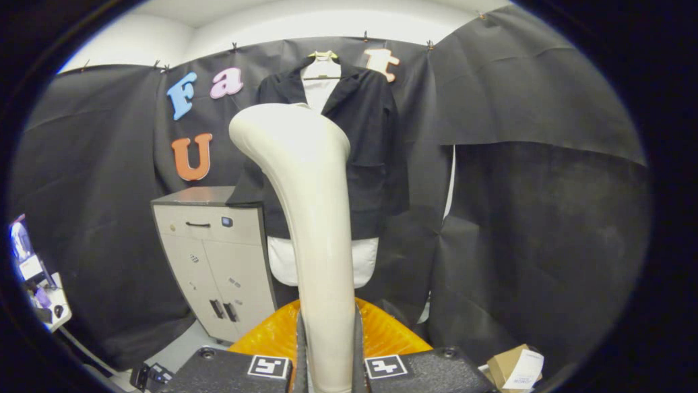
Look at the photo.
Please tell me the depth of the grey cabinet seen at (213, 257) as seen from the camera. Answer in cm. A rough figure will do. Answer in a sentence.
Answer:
The distance between the lens and the grey cabinet seen at (213, 257) is 64 cm.
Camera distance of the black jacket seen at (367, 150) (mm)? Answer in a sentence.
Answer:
Seen from the camera, the black jacket seen at (367, 150) lies at a depth of 587 mm.
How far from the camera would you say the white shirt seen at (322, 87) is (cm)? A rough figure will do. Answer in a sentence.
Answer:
The camera is separated from the white shirt seen at (322, 87) by 58 cm.
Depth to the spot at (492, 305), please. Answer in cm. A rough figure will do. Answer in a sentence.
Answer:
Looking through the camera, the spot at (492, 305) is about 67 cm away.
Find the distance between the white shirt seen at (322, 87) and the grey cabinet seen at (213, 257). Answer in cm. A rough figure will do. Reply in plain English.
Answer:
Straight-line distance, the white shirt seen at (322, 87) to the grey cabinet seen at (213, 257): 76 cm.
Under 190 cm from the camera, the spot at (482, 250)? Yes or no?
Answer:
yes
